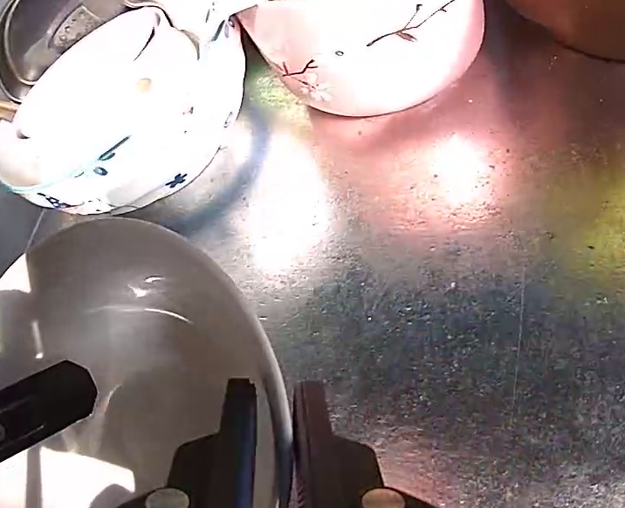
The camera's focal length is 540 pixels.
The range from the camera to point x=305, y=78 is 0.293 metres.
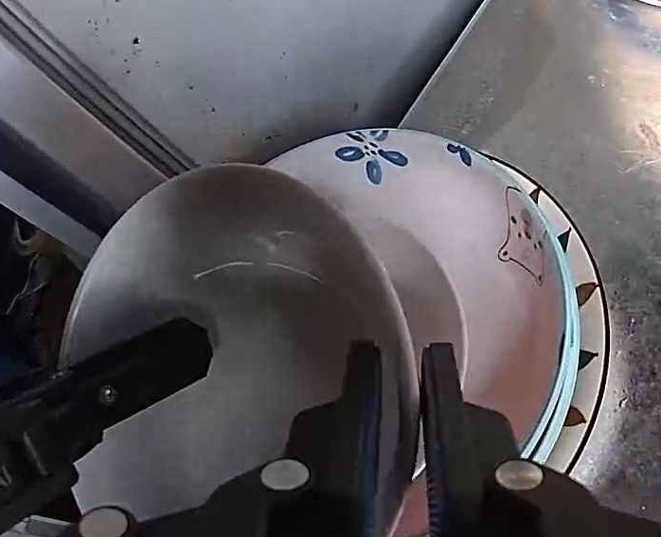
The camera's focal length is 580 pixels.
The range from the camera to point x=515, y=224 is 0.213 metres.
